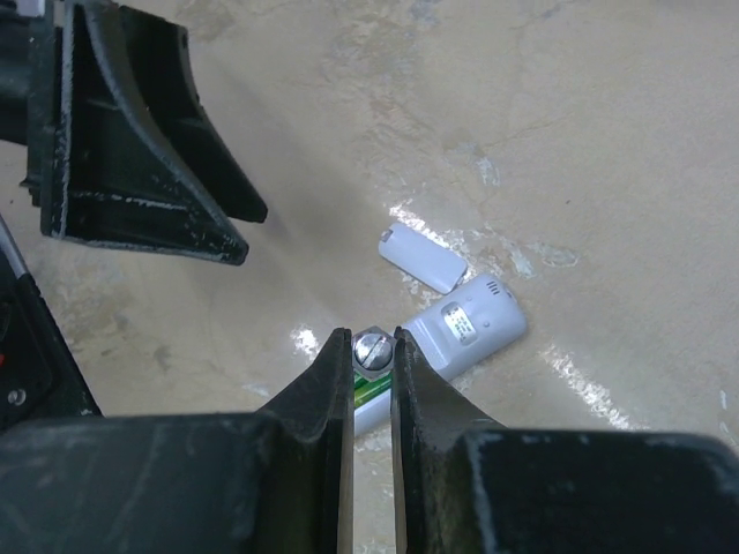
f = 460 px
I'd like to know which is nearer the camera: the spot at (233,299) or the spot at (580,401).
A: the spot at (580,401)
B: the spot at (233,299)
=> A
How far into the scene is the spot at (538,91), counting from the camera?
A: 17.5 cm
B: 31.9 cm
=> B
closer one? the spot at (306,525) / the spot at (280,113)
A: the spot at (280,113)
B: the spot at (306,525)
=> B
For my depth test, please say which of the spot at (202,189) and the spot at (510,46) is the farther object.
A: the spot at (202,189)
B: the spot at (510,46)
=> B
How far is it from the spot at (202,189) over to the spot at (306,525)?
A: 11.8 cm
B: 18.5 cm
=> B
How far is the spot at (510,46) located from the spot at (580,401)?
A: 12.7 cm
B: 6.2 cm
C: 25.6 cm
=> C
